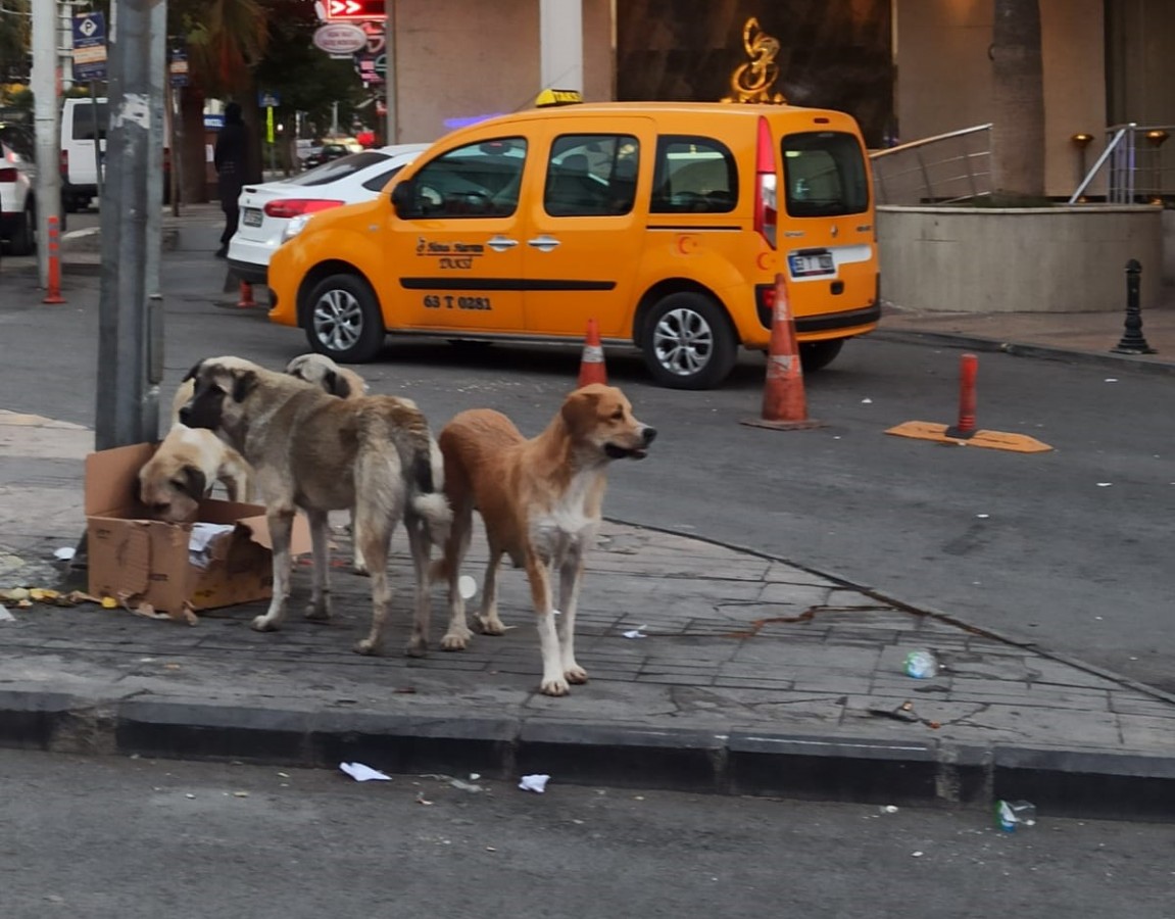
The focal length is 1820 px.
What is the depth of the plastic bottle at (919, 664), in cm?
644.9
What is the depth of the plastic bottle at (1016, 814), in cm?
540.6
